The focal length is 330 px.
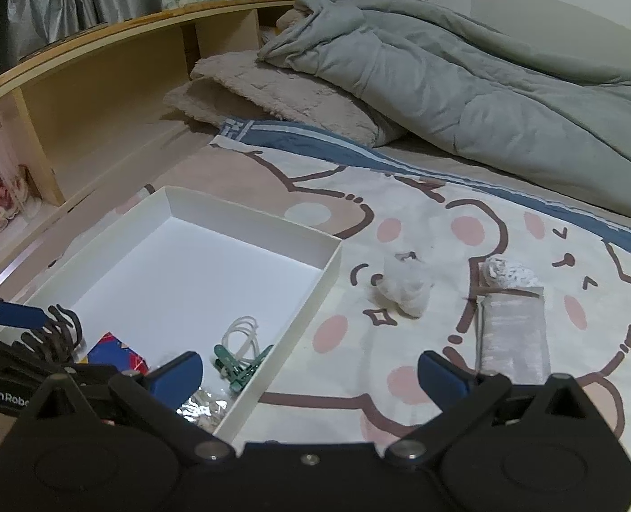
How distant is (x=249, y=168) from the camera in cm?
53.9

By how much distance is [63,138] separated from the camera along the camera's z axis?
0.630 m

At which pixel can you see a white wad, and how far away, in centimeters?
[404, 283], 31.6 centimeters

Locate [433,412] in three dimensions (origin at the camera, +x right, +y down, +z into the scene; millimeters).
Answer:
(99, 128, 243)

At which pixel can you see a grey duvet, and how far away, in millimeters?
[462,77], 566 millimeters

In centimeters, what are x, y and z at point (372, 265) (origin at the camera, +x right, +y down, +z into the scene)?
(6.7, 1.1, 38.6)

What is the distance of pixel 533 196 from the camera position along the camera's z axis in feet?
1.567

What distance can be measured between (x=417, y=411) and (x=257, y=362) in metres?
0.141

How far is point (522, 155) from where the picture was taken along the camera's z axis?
1.671 feet

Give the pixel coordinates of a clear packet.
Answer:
(512, 327)

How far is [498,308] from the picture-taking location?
292mm

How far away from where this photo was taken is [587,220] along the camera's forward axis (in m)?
0.399

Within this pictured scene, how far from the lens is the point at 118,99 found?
2.450 ft

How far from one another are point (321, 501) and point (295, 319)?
24.4cm

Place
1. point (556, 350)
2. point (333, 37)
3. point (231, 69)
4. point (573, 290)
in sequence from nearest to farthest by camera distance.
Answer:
point (556, 350)
point (573, 290)
point (333, 37)
point (231, 69)

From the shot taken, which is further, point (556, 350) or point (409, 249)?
point (409, 249)

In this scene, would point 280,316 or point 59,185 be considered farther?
point 59,185

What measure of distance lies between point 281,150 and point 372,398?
449 millimetres

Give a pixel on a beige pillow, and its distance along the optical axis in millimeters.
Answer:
(269,89), 580 millimeters

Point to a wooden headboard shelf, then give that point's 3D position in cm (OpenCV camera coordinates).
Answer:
(94,73), at (-57.8, -49.2, 64.2)

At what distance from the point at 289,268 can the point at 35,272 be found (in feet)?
1.350

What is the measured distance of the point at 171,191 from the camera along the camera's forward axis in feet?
1.431
